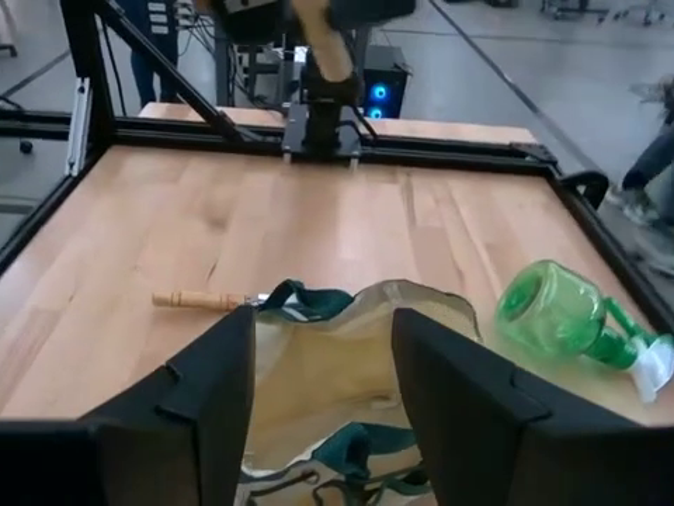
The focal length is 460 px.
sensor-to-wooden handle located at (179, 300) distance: 0.460 m
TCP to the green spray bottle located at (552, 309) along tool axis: 0.269 m
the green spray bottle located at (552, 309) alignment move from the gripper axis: Right by 0.226 m; down by 0.135 m
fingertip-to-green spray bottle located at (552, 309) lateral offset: Right by 0.226 m
